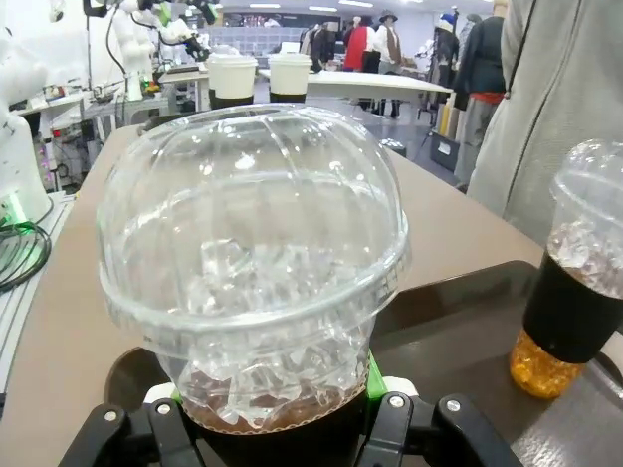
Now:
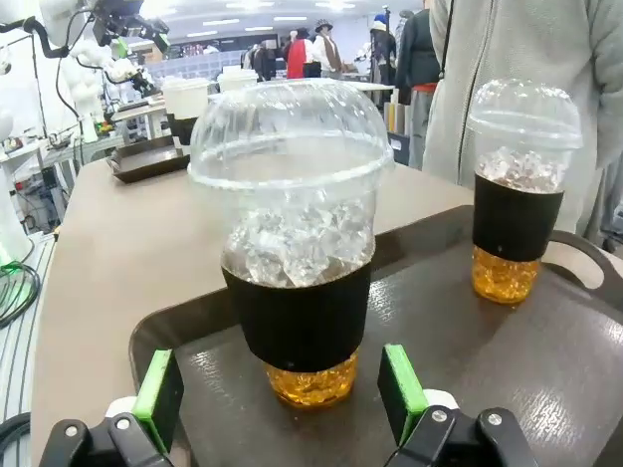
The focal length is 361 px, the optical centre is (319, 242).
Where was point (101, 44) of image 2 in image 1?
[141, 7]
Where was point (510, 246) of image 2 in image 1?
[563, 342]
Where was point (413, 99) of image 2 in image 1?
[469, 105]
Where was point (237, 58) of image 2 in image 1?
[297, 35]
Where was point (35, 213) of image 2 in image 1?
[68, 163]
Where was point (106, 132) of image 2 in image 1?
[152, 93]
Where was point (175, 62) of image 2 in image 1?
[234, 30]
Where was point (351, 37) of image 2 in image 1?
[415, 32]
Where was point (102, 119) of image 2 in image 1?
[150, 78]
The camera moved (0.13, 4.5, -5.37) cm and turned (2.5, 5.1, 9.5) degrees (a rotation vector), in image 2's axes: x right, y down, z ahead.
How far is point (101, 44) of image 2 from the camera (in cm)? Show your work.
In image 1: (141, 7)
Lens distortion: too large to triangulate
Estimated depth ≈ 46.2 cm
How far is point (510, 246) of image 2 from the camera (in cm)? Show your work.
In image 1: (563, 342)
Lens distortion: too large to triangulate
Estimated depth ≈ 24.6 cm
